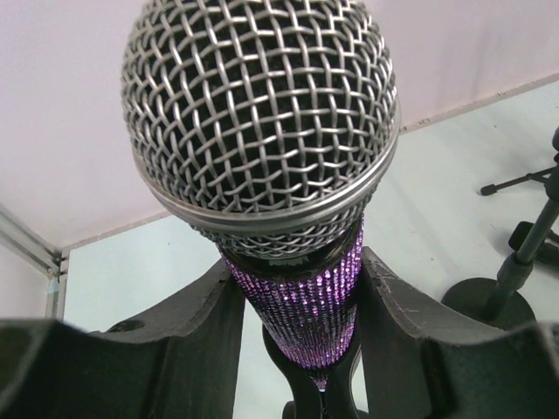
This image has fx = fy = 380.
What's the z-distance of the surface at [537, 305] from the camera?
A) 43cm
B) 91cm
A
Tell me the distance between the camera and the surface at [14, 339].
A) 4cm
B) 9cm
C) 6cm
A
Give me the range from the camera to the surface at [395, 30].
A) 55cm
B) 90cm
C) 246cm
D) 149cm
A
From the camera, how far is the surface at [6, 244]?
A) 180cm
B) 103cm
C) 59cm
C
Between the surface at [129, 376] and the surface at [325, 381], what's closest to the camera?
A) the surface at [129, 376]
B) the surface at [325, 381]
A
Guess how far the surface at [417, 147] is from the lens.
A) 39cm
B) 64cm
B
